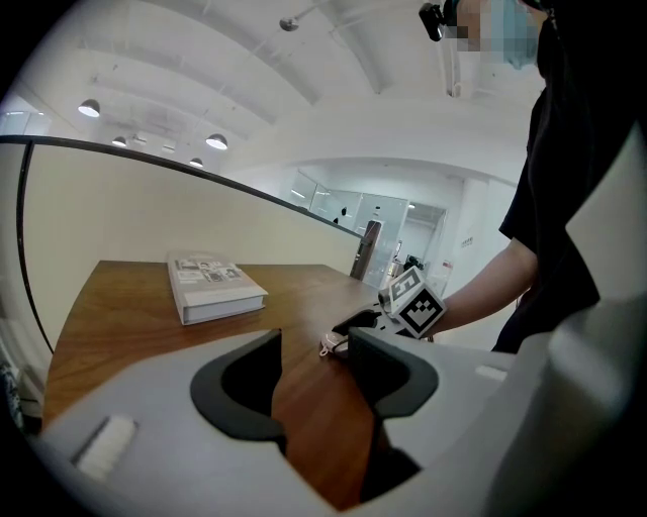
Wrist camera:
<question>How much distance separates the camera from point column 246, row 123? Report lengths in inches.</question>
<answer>118.6 in</answer>
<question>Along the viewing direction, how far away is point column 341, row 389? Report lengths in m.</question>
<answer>0.172 m</answer>
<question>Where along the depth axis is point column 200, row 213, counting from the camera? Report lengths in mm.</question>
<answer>363 mm</answer>
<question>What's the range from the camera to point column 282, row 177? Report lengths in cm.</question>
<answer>343.3 cm</answer>
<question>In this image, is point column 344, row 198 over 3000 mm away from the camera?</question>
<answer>yes</answer>
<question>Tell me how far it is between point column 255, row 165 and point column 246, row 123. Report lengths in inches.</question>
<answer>46.5 in</answer>
